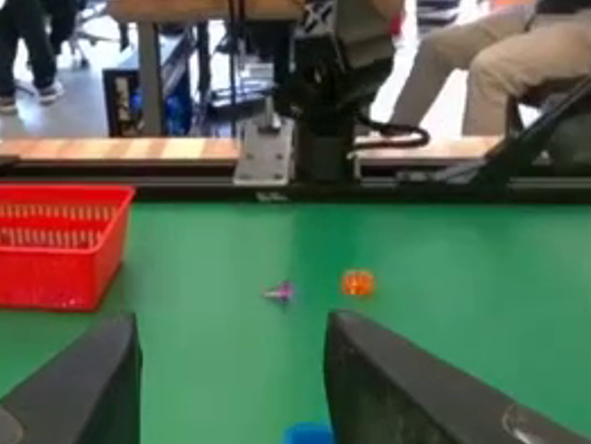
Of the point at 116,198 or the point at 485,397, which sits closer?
the point at 485,397

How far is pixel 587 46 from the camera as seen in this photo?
155.5cm

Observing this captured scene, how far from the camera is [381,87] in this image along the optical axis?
0.67m

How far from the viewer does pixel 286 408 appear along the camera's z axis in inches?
17.14

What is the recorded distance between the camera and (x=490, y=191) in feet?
2.29

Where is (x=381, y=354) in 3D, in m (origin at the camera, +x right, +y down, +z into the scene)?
(0.010, 0.016, 0.092)

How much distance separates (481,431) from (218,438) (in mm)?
359

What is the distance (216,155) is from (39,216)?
22.4 cm

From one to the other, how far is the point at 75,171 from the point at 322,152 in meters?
0.25

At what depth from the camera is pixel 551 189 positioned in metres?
0.69

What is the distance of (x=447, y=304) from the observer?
0.55m

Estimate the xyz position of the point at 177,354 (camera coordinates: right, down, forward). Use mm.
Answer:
(-79, 87, 478)

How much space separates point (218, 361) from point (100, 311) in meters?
0.11

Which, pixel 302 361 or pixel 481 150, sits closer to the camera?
pixel 302 361

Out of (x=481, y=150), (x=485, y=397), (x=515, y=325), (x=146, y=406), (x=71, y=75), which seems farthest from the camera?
(x=71, y=75)

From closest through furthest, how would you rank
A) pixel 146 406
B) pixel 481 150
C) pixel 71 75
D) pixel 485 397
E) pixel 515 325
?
pixel 485 397 < pixel 146 406 < pixel 515 325 < pixel 481 150 < pixel 71 75

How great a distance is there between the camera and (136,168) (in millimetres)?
727

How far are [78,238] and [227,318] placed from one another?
0.16m

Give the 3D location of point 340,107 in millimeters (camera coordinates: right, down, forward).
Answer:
(36, -100, 655)

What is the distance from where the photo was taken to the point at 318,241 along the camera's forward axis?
627mm

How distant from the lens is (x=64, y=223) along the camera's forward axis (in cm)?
58.8

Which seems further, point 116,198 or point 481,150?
point 481,150

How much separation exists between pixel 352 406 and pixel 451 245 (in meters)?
0.54
